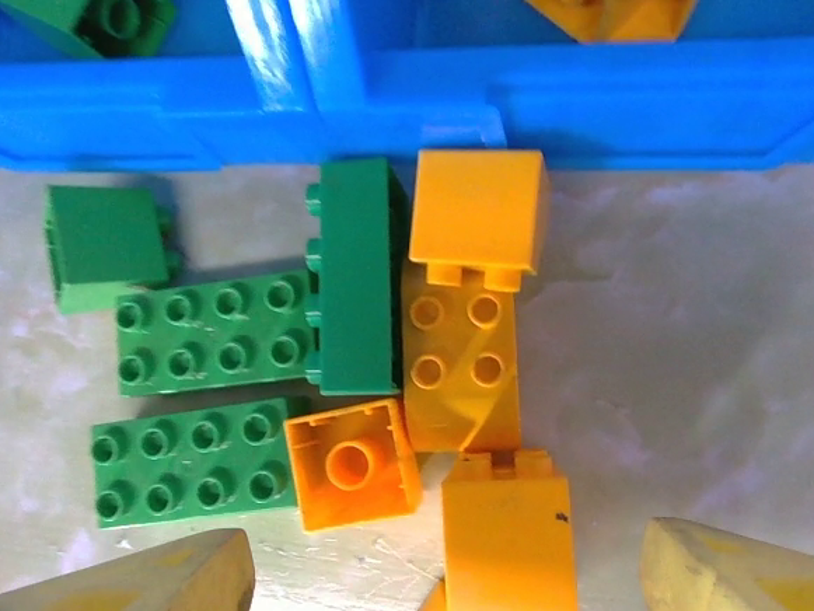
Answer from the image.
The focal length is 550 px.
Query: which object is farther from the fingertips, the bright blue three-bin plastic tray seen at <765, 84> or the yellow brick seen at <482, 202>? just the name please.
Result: the bright blue three-bin plastic tray
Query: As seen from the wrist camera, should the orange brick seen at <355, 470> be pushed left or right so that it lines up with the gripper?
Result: right
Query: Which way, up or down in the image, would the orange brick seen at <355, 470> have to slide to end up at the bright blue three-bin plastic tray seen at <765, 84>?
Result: up
